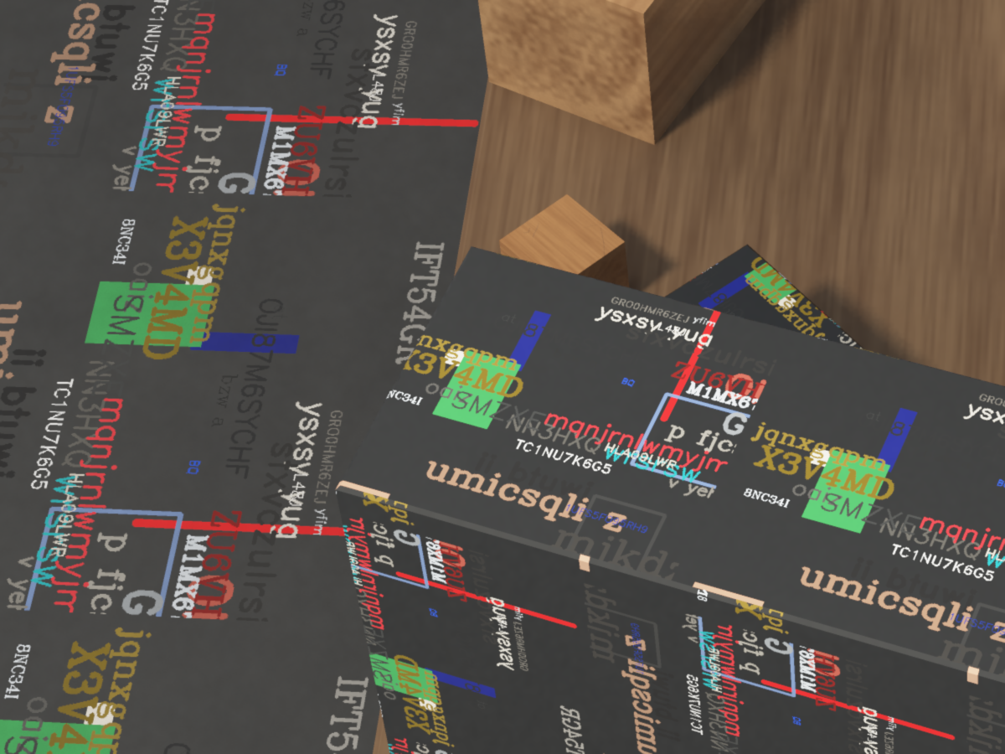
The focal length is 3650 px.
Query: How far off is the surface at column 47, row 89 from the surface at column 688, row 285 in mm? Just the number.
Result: 1340
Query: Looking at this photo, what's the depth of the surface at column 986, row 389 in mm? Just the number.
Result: 690
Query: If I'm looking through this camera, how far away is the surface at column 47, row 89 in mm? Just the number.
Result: 2244
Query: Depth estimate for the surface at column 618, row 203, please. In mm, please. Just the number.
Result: 1025
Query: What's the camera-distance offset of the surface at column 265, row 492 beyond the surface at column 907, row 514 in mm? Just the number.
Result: 1355
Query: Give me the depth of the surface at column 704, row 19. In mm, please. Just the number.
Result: 1036
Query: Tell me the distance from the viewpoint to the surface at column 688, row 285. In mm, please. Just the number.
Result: 954
